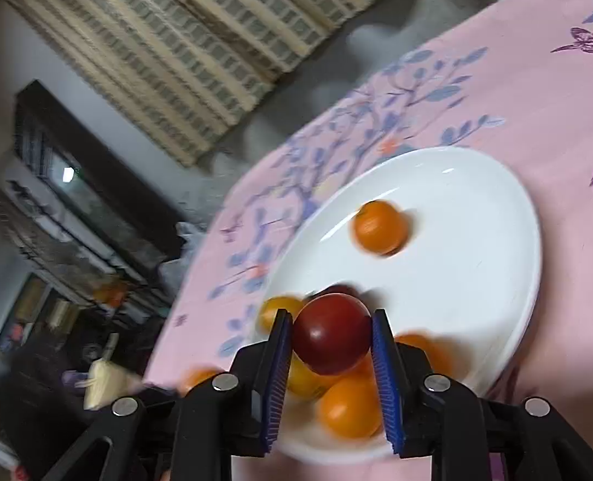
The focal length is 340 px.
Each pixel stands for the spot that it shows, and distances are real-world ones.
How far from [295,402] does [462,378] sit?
13.2cm

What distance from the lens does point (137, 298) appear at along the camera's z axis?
2.513m

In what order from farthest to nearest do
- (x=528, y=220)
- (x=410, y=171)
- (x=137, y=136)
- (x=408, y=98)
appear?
1. (x=137, y=136)
2. (x=408, y=98)
3. (x=410, y=171)
4. (x=528, y=220)

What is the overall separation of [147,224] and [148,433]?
1696 mm

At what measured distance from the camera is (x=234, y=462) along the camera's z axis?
260 mm

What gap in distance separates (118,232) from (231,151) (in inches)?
35.22

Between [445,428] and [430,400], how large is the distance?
0.038 feet

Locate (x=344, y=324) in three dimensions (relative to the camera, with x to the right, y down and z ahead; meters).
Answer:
(0.016, 0.028, 0.110)

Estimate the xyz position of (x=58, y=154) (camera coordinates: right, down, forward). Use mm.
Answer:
(-1207, -417, 1344)

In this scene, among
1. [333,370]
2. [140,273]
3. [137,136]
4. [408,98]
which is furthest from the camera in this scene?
[140,273]

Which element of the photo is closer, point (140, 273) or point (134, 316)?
point (140, 273)

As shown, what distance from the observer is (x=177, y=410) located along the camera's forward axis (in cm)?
7.2

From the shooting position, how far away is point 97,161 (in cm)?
145.0

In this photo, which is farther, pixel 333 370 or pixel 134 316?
pixel 134 316

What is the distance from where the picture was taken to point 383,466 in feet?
0.532

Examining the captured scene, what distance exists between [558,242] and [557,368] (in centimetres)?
7.6

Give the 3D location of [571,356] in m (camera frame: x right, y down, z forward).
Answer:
(0.132, 0.058, 0.116)

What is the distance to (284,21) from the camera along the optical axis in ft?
2.500

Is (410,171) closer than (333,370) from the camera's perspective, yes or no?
No

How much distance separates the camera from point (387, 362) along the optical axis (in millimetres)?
88

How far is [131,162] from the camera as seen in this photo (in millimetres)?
1571

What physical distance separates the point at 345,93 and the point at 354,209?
82.5 cm

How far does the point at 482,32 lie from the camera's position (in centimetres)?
35.3
